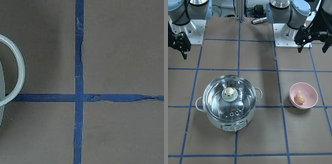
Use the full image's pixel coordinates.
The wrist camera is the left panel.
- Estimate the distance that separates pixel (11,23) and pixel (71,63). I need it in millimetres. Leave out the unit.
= 87
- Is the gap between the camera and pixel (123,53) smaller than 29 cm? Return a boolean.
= False
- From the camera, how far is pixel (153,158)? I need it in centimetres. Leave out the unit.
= 48.6
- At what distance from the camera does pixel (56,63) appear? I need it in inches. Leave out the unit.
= 18.7
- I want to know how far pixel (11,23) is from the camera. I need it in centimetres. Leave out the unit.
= 46.9
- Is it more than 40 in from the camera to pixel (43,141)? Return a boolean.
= False
